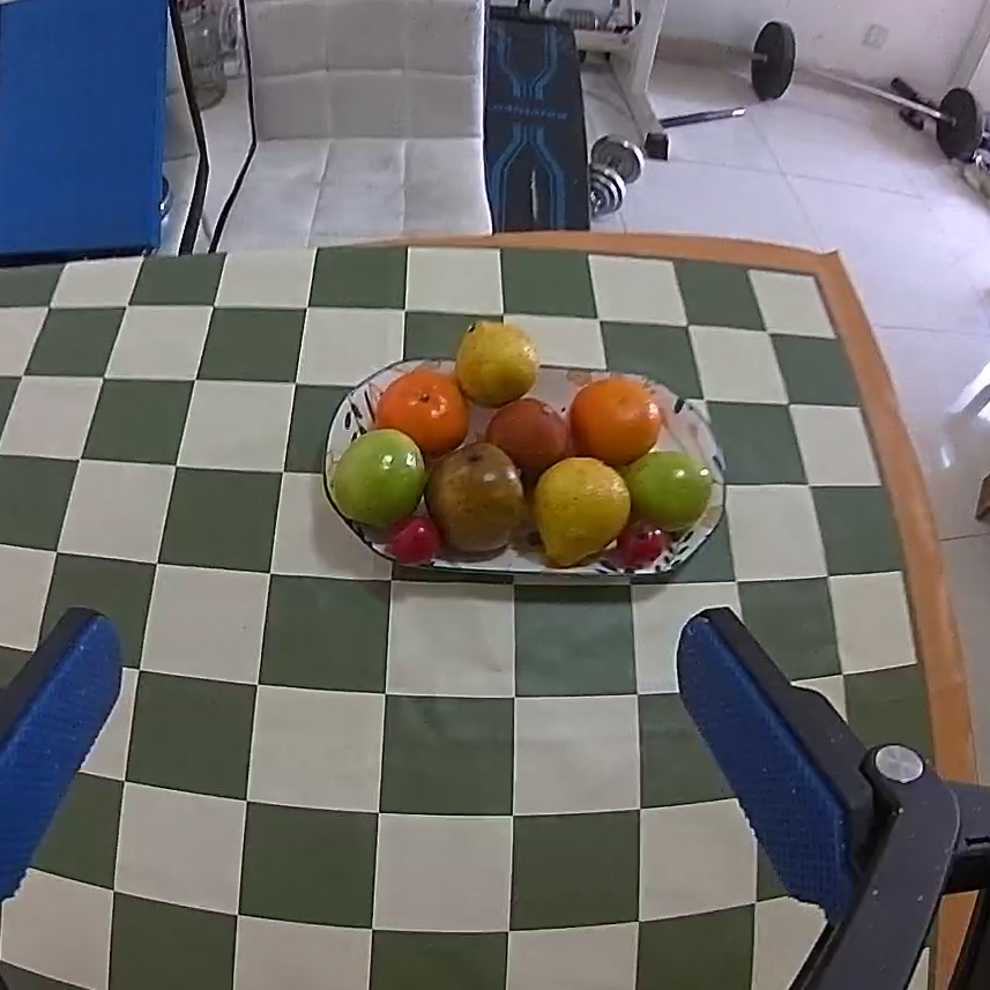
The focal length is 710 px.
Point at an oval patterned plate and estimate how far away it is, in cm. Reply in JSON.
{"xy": [699, 427], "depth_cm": 48.1}
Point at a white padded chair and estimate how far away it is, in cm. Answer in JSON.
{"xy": [363, 88], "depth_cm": 110.8}
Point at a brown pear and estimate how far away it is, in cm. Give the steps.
Position in the image: (475, 498)
Endpoints: (453, 452), (503, 548)
Apparent size = sqrt((503 - 453)^2 + (548 - 452)^2) = 108 px
Actual size ≈ 6.7 cm
Distance = focal length * actual size / apparent size = 710 * 6.7 / 108 = 44.0 cm
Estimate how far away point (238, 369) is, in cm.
54.4
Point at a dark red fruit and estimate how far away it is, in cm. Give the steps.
Position in the image: (530, 434)
Endpoints: (504, 408), (557, 460)
Apparent size = sqrt((557 - 504)^2 + (460 - 408)^2) = 74 px
Actual size ≈ 4.8 cm
Distance = focal length * actual size / apparent size = 710 * 4.8 / 74 = 46.1 cm
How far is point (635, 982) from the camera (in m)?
0.30
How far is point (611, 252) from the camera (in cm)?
61.1
